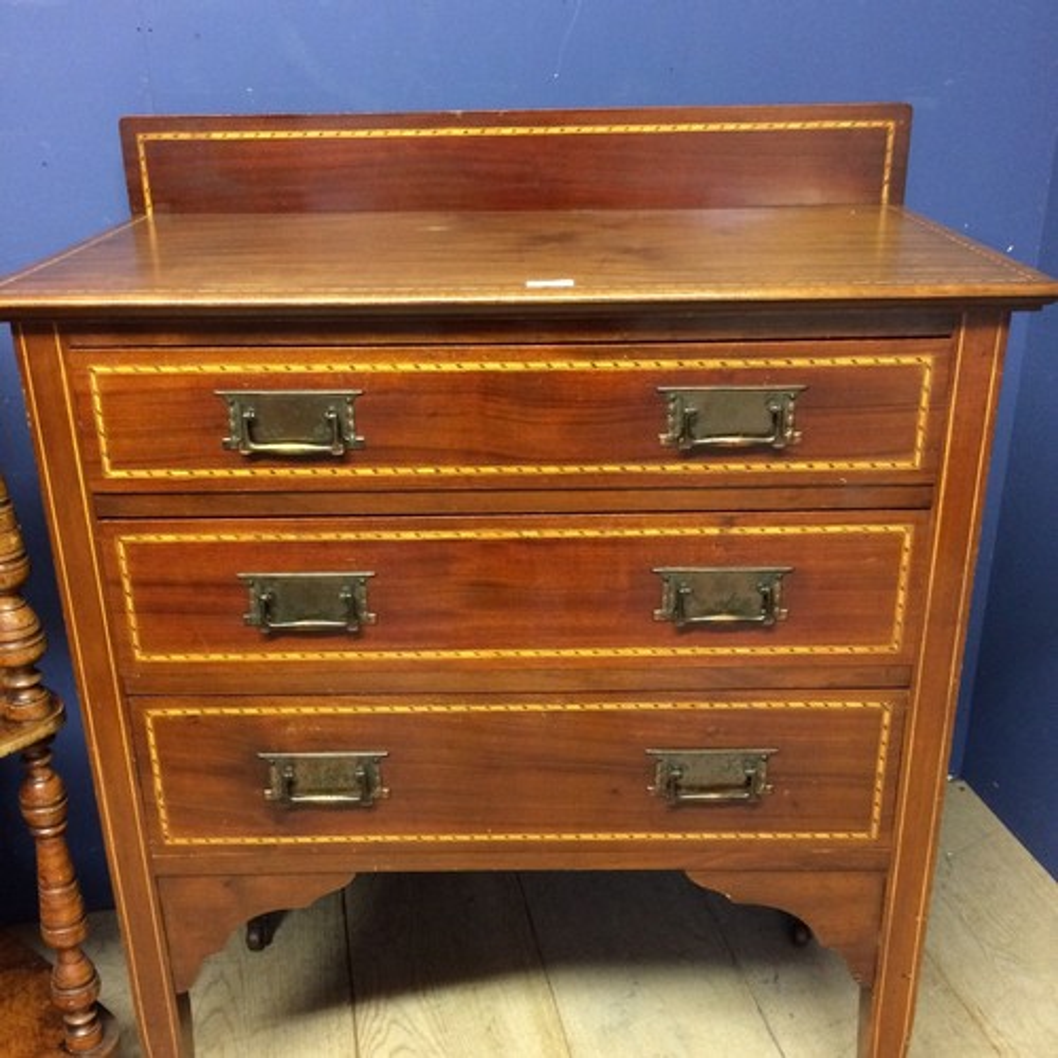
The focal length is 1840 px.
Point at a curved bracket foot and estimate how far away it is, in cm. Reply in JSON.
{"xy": [815, 908], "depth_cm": 188.3}
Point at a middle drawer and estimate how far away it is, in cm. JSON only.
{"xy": [508, 595], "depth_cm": 175.5}
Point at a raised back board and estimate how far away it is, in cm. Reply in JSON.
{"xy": [521, 161], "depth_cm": 203.4}
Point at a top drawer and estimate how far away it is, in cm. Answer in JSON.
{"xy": [511, 415], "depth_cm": 168.9}
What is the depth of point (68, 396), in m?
1.681
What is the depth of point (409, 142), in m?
2.025
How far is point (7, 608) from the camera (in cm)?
187.1
